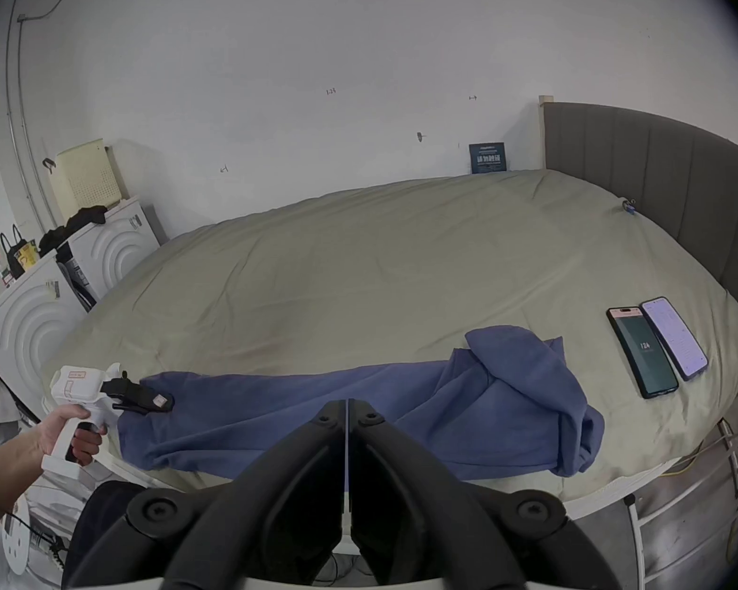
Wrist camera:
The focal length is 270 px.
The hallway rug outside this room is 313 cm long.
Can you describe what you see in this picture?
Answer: A blue cloth lies along the near edge of a bed with a greenish-beige cover, with two phones to the right, a hand holding a white gripper device to the left, and white machines by the wall.
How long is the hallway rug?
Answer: 313 cm
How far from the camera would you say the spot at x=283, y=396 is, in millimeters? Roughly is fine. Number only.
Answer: 322
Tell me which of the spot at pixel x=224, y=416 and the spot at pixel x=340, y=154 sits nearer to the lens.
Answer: spot at pixel x=224, y=416
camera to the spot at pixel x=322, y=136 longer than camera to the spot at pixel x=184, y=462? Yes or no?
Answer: Yes
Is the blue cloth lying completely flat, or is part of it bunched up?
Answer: Partly bunched up
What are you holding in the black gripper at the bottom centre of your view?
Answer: Nothing is visibly held in the black gripper at the bottom centre.
